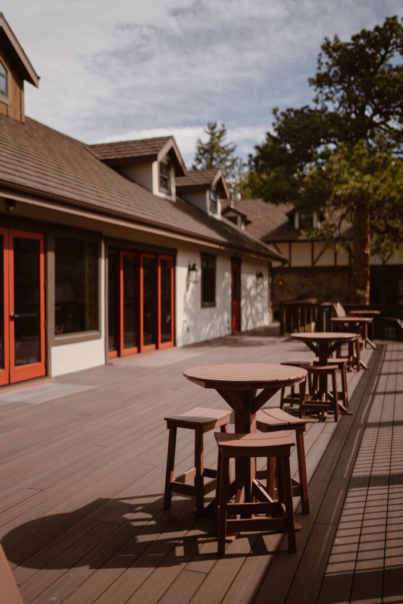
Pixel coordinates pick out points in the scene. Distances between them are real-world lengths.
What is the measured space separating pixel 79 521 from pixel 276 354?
8.61m

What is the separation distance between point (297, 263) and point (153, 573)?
23396mm

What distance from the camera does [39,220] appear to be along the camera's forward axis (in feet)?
26.6

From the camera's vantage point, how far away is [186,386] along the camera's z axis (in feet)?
25.9

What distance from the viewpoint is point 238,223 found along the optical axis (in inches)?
889

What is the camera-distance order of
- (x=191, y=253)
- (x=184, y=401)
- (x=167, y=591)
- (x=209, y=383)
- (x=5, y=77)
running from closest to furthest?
(x=167, y=591)
(x=209, y=383)
(x=184, y=401)
(x=5, y=77)
(x=191, y=253)

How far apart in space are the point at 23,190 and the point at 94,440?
3.59 m

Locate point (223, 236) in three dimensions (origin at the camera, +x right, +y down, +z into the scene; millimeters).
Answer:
(663, -1997, 15531)

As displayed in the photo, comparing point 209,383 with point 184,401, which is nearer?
point 209,383

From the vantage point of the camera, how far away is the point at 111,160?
1392 centimetres

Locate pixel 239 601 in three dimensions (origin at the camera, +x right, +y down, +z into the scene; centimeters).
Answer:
(18, 139, 238)

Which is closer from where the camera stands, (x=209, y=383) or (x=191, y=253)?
(x=209, y=383)

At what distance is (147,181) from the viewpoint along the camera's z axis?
46.1ft

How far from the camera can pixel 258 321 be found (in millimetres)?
20516

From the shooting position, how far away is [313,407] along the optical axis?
19.3 feet

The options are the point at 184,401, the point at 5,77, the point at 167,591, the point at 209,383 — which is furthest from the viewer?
the point at 5,77

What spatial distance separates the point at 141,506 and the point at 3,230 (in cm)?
519

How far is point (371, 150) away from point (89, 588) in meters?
15.1

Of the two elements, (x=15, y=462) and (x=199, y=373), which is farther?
(x=15, y=462)

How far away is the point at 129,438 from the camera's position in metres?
5.04

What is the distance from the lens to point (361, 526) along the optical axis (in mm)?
3154

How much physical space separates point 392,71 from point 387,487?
558 inches

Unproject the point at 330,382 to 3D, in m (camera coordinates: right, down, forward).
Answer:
(2.09, 1.30, 8.27)
